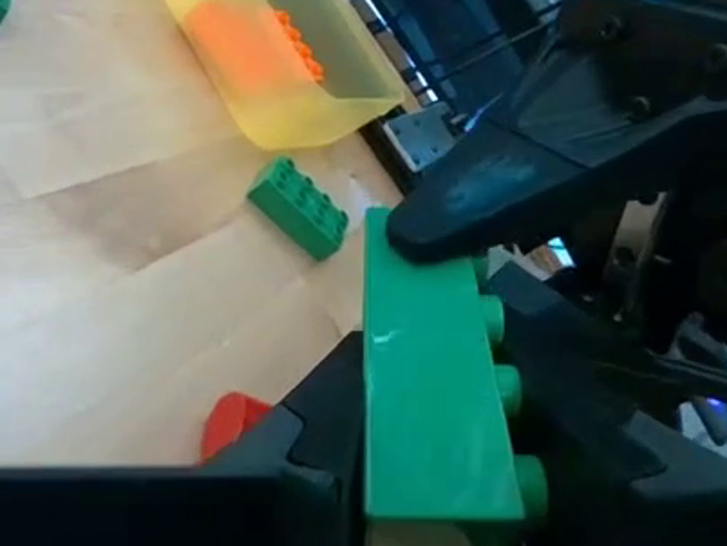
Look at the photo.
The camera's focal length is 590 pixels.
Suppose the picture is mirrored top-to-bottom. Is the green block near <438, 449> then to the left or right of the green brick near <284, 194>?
right
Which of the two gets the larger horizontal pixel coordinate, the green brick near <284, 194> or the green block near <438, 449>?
the green block
